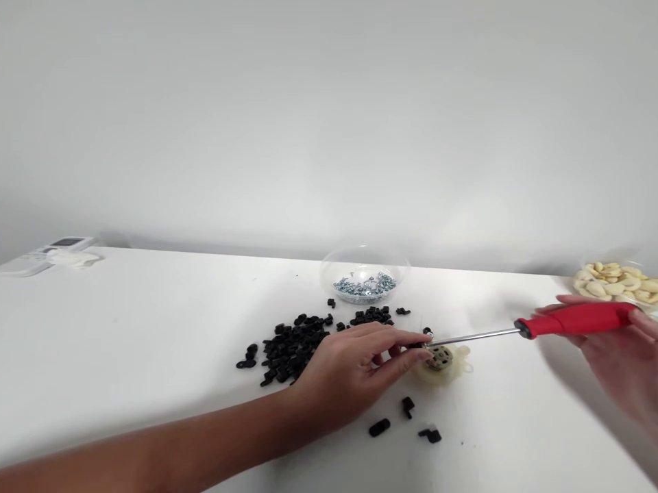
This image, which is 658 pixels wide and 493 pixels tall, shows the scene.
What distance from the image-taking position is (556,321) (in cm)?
16.6

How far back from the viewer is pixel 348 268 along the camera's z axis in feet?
1.32

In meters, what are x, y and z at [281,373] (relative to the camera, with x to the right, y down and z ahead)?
(-0.051, 0.196, 0.272)

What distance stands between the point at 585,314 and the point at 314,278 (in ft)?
1.18

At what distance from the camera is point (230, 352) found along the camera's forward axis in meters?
0.31

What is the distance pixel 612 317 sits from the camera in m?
0.15

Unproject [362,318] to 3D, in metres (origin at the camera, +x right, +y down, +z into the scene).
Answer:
(0.049, 0.139, 0.312)

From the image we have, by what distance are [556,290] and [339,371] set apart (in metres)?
0.40

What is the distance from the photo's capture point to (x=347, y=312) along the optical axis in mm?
325

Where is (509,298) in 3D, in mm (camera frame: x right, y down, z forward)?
(293, 116, 296)

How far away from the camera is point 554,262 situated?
0.39 meters

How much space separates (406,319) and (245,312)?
0.770 ft

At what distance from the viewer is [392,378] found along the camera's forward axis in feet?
0.63

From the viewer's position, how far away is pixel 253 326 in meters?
0.33

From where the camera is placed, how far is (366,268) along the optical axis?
0.40 m
